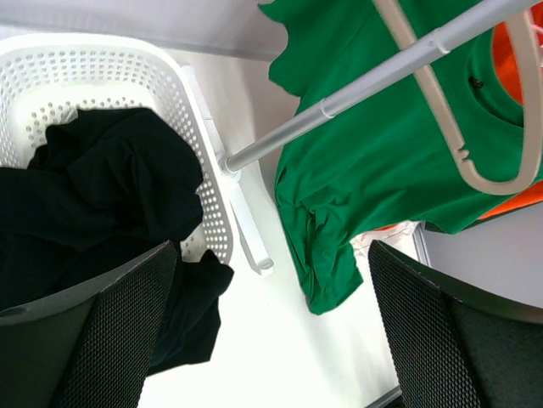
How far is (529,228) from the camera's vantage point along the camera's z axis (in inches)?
27.01

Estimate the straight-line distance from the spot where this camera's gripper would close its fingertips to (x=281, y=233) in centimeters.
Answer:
45.4

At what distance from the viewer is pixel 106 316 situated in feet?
0.290

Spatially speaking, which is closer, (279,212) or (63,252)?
(63,252)

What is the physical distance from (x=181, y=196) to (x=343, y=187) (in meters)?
0.322

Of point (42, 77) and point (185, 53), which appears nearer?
point (42, 77)

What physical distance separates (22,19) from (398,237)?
77.9 cm

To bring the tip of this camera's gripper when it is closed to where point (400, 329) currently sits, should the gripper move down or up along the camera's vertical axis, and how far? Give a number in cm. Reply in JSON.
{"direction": "down", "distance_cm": 2.4}

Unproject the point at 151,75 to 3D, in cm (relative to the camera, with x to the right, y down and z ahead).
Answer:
(-18.0, -19.2, 48.3)

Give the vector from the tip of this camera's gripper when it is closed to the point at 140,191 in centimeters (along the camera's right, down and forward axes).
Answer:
(-14.9, -3.5, 22.4)

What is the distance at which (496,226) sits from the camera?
73.7 cm

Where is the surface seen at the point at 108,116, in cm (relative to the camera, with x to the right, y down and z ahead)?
(-21.7, -11.7, 43.0)

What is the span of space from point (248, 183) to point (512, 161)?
0.414 metres

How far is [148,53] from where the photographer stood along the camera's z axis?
449 millimetres

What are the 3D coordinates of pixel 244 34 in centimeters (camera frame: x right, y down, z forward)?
(-5.4, -31.2, 59.8)

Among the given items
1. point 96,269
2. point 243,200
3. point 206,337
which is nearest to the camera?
point 96,269

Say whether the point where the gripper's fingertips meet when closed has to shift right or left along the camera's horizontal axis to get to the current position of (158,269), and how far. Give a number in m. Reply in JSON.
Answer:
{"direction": "left", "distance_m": 0.043}

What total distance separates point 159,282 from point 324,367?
21.83 inches

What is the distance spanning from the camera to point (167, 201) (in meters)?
0.401

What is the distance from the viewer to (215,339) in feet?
1.638

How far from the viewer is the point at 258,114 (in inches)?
24.62

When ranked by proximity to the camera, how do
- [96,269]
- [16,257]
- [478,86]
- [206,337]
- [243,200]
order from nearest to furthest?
[16,257] < [96,269] < [478,86] < [206,337] < [243,200]

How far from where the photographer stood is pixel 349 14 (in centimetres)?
39.3

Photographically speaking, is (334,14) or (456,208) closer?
(334,14)

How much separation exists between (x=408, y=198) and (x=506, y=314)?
1.916 feet

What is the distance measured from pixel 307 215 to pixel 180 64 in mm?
340

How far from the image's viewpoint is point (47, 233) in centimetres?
34.9
